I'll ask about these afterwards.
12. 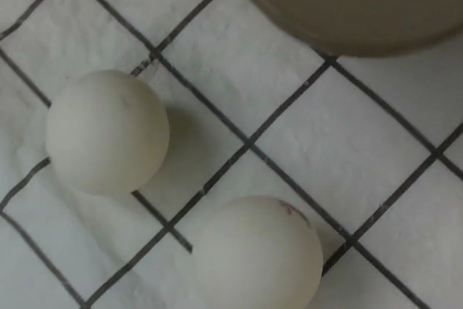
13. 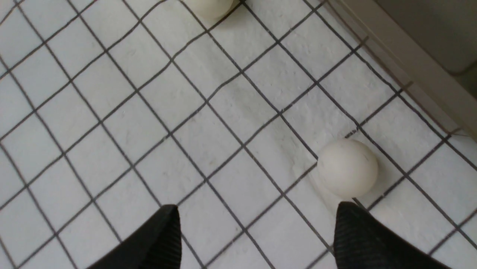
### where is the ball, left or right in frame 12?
left

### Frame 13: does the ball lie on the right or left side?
right

